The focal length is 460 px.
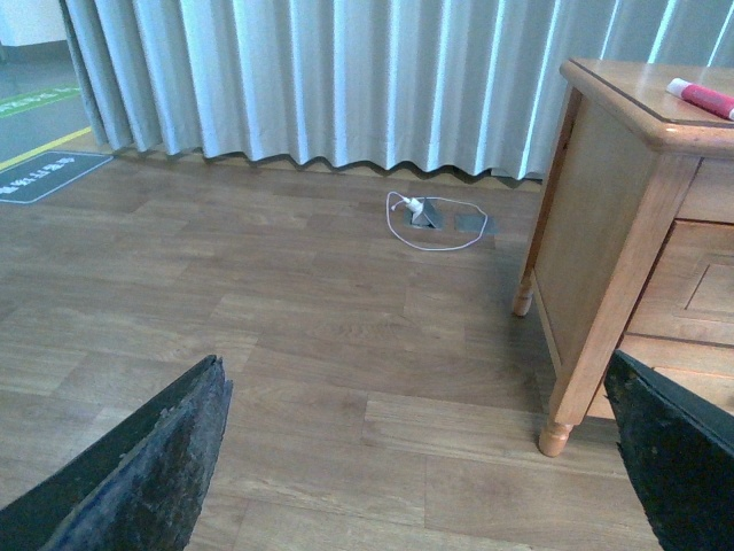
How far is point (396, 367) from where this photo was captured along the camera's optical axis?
2.897ft

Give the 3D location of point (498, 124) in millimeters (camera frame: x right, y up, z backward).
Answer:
(453, 541, -1567)

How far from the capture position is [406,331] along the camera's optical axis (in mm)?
972

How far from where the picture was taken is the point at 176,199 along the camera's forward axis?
1.456m

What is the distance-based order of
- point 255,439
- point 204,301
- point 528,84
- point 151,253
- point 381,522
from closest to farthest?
1. point 381,522
2. point 255,439
3. point 204,301
4. point 151,253
5. point 528,84

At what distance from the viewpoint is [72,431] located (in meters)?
0.736

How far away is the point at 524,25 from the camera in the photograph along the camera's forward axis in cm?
138.7

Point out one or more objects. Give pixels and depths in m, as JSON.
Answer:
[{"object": "brown wooden floor", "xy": [288, 346], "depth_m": 0.922}, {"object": "table", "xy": [585, 230], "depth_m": 0.619}]

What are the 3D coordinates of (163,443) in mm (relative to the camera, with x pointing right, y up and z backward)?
(-32, -26, -72)

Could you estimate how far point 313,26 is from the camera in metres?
1.448

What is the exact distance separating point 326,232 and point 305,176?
42.3cm

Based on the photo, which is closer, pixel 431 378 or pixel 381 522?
pixel 381 522

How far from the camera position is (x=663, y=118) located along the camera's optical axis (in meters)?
0.412

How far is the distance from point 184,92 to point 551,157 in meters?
1.347

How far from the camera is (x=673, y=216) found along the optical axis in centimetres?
45.4

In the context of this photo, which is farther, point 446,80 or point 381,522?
point 446,80

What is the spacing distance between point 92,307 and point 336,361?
56.3 centimetres

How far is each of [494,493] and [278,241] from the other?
84.7 cm
